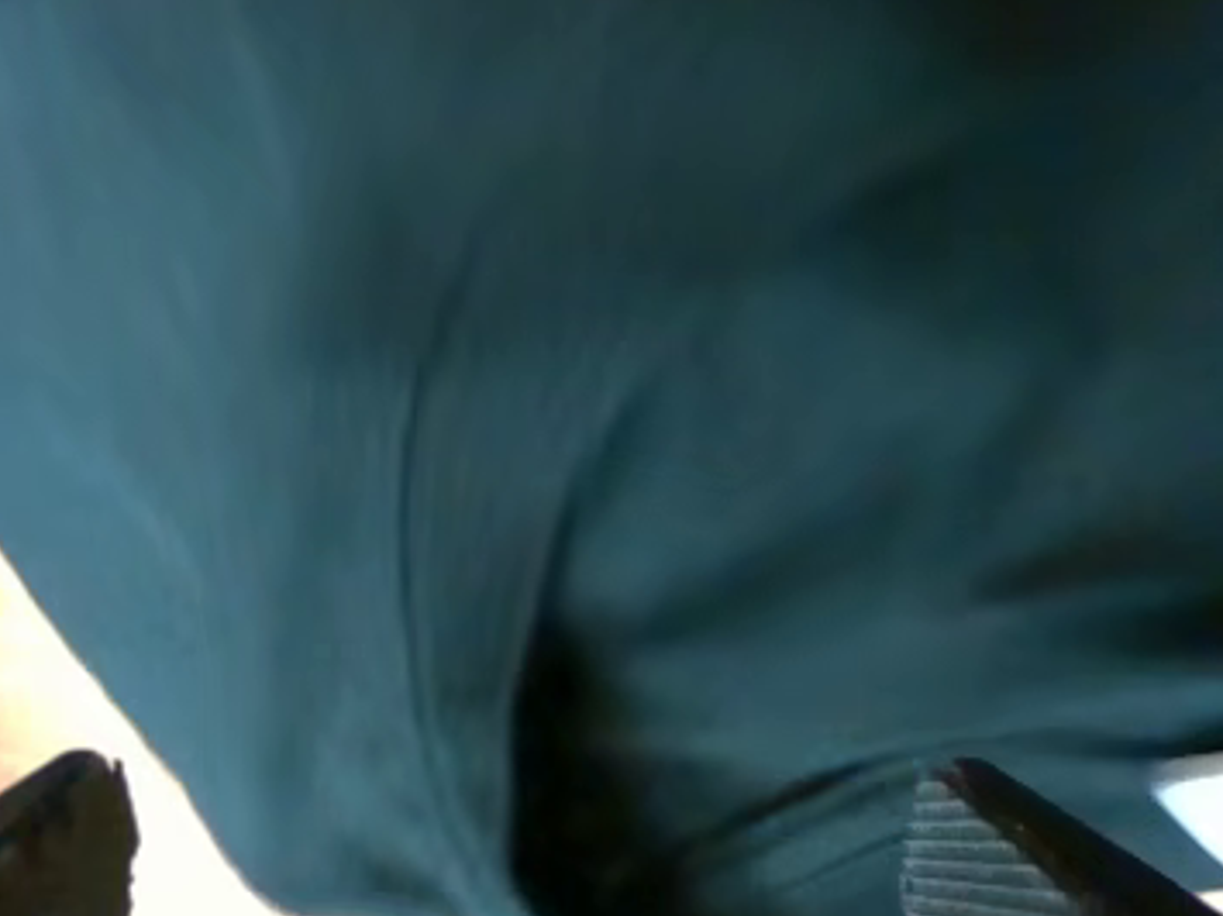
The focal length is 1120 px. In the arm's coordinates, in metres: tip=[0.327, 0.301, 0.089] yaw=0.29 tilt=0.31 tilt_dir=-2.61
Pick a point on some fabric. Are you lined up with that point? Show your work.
Fabric: at (745, 287)
Where the gripper would land: (694, 369)
Error right in the picture: about 0.006 m
Error up in the picture: about 0.014 m
Picture right, in the arm's axes = (cos(yaw), sin(yaw)) = (cos(0.29), sin(0.29)) = (0.958, 0.286)
Picture up, in the arm's axes = (-sin(yaw), cos(yaw)) = (-0.286, 0.958)
Move = error right * picture right + error up * picture up = 0.006 * (0.958, 0.286) + 0.014 * (-0.286, 0.958) = (0.002, 0.015) m
New position = tip + move = (0.327, 0.301) + (0.002, 0.015) = (0.329, 0.316) m
Length of the move = sqrt(0.002^2 + 0.015^2) = 0.015 m
Lined up (within 0.02 m)? 0.015 < 0.02, so yes
